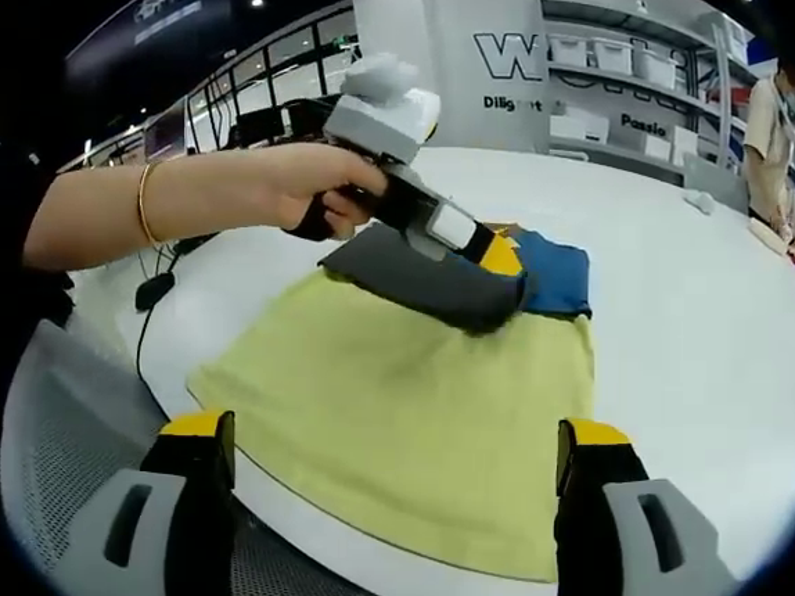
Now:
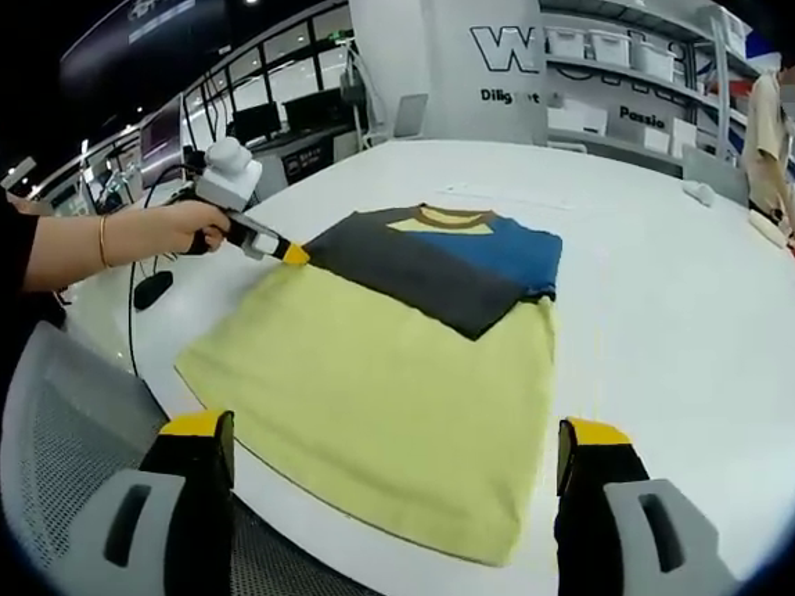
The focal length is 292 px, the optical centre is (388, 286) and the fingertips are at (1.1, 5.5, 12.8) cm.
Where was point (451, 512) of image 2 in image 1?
[471, 527]
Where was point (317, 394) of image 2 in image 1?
[335, 411]
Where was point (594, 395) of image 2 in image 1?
[621, 410]
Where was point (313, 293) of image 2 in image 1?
[331, 306]
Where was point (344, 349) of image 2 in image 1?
[365, 366]
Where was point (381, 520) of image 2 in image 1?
[393, 535]
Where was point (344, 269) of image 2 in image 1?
[367, 282]
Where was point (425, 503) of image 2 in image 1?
[445, 519]
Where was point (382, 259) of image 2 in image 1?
[407, 272]
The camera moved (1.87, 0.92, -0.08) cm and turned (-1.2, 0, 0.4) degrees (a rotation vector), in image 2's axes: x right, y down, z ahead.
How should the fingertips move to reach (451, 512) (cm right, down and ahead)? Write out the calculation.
Match in image 1: (471, 527)
Lens distortion: too large to triangulate
Depth: about 13.7 cm
Right of the camera: about 3.8 cm
Down from the camera: about 13.9 cm
Offset = (right, down, depth) - fingertips = (3.8, 13.9, 13.7) - (1.1, 5.5, 12.8) = (2.7, 8.4, 0.9) cm
Would closing now pinch that exact spot? no
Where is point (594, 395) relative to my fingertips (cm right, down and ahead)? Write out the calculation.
Match in image 1: (621, 410)
Lens distortion: too large to triangulate
Depth: about 17.8 cm
Right of the camera: about 16.4 cm
Down from the camera: about 8.7 cm
Offset = (right, down, depth) - fingertips = (16.4, 8.7, 17.8) - (1.1, 5.5, 12.8) = (15.3, 3.2, 5.0) cm
Would closing now pinch that exact spot? no
